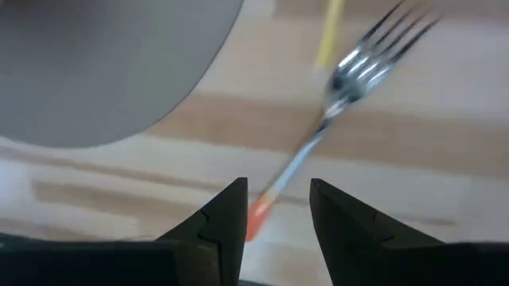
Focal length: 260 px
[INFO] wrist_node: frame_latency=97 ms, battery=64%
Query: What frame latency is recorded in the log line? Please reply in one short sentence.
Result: The recorded frame latency is 97 ms.
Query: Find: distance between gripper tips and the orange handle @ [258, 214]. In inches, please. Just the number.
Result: 4.4
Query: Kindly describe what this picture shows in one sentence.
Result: Black gripper fingers are positioned above a striped, wood-toned surface on which there are a metal fork, a large grey rounded object and a thin yellow item.
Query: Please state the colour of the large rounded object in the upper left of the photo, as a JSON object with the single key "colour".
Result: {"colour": "grey"}
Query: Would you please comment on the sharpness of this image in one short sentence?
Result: The image is rather soft and blurry.
